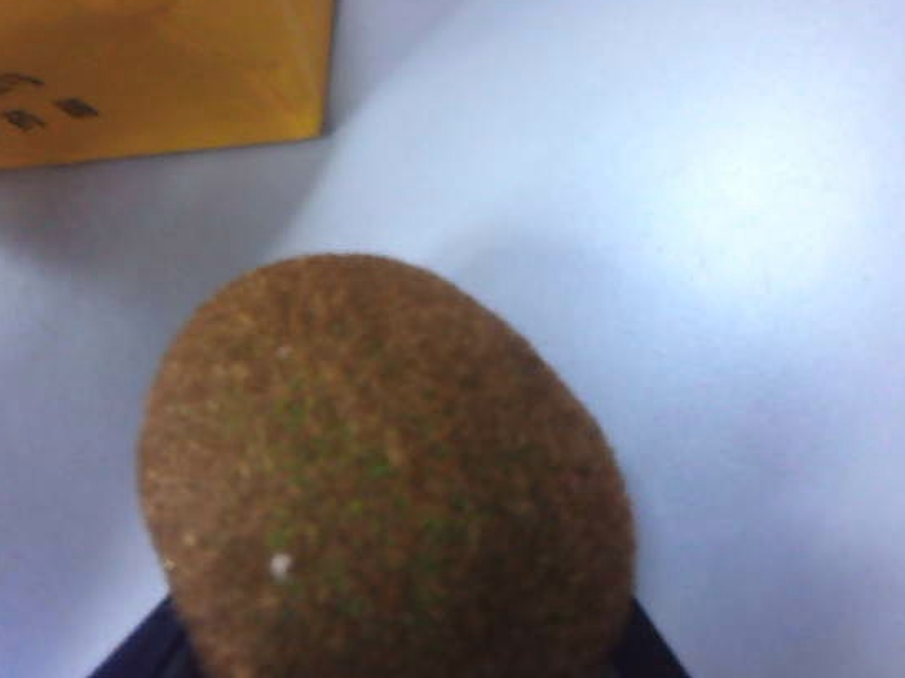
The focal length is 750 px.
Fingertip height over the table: 36 mm
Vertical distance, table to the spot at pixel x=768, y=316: 0 mm
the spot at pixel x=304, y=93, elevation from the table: 15 mm
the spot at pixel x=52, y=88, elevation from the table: 37 mm
